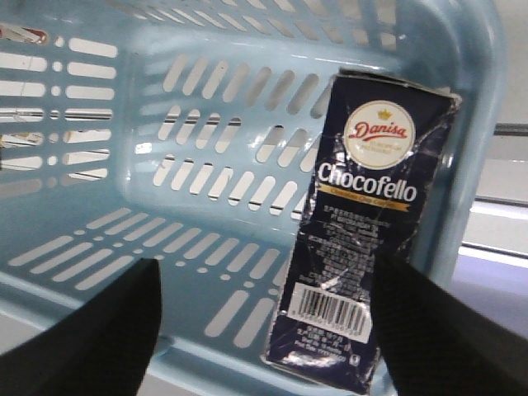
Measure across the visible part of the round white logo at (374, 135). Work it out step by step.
Real span ≈ 2.1 cm
Edges: (343, 135), (414, 135)
Span in pixels = 414 − 343 = 71 px
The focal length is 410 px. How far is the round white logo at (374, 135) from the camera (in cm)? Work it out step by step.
Depth = focal length × real span / span in pixels = 410 × 2.1 / 71 = 12.1 cm
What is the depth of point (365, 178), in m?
0.128
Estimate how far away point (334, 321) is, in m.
0.145
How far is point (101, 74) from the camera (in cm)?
31.5
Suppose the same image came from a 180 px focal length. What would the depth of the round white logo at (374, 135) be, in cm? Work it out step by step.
Depth = focal length × real span / span in pixels = 180 × 2.1 / 71 = 5.3 cm
